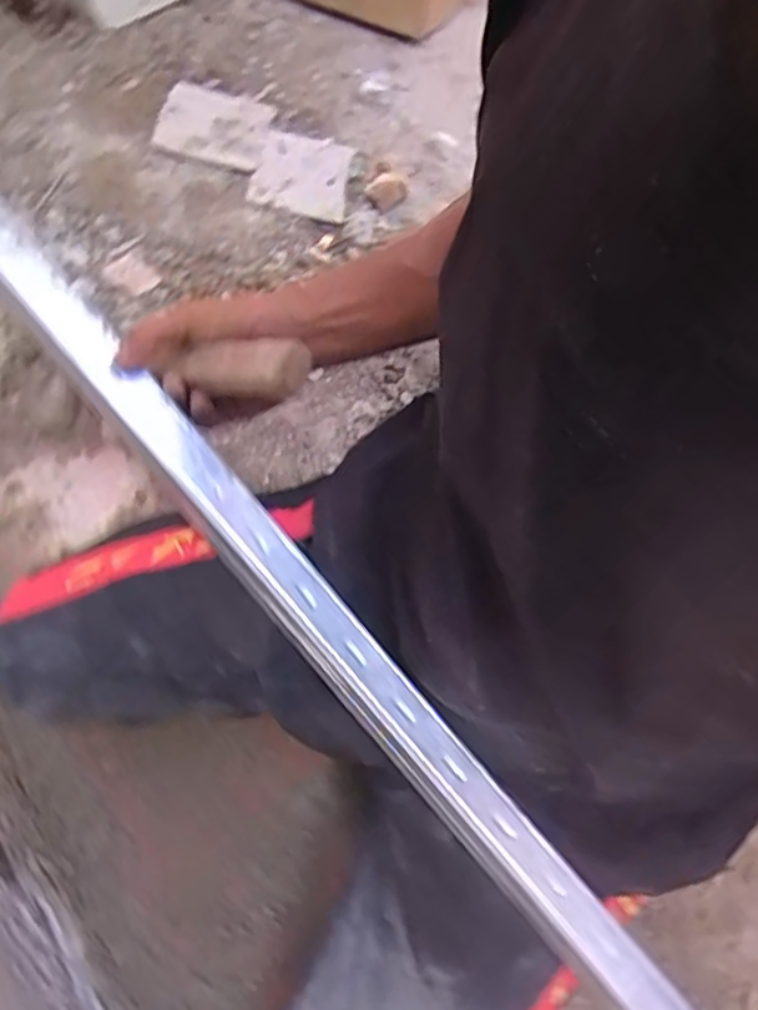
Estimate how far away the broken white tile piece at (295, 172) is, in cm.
118.8
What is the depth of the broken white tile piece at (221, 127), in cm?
120.4
